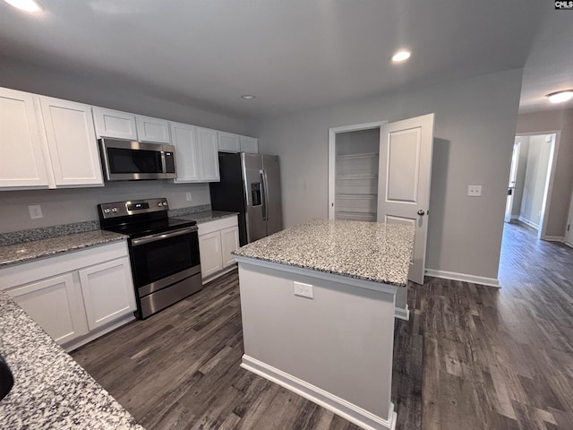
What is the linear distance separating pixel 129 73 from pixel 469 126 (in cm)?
366

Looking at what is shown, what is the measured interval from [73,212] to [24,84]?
3.76 ft

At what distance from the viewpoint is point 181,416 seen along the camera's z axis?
1412mm

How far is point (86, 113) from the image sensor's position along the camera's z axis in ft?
7.02

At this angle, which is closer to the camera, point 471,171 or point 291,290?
point 291,290

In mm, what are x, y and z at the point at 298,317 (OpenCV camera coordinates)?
(75, 638, 1477)

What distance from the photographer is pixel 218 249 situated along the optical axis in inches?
124

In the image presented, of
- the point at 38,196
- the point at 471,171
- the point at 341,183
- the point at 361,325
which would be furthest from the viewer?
the point at 341,183

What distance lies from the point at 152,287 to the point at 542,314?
12.4 feet

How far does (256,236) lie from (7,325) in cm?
284

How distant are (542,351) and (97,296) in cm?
359

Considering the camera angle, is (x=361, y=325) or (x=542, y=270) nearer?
(x=361, y=325)

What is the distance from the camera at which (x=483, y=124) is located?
8.72 feet

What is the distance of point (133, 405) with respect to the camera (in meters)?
1.48

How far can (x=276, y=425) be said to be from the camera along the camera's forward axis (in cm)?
135

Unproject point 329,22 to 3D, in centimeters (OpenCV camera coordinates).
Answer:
(30, -131, 162)

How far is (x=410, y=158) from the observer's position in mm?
2801

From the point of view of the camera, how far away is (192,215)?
334 cm

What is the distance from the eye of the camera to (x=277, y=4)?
143 cm

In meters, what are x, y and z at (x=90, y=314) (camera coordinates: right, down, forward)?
(-1.65, 0.84, 2.00)

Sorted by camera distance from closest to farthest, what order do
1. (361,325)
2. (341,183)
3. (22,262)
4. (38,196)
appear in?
(361,325)
(22,262)
(38,196)
(341,183)

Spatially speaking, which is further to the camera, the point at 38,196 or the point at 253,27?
the point at 38,196

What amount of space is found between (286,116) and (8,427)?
4.07 m
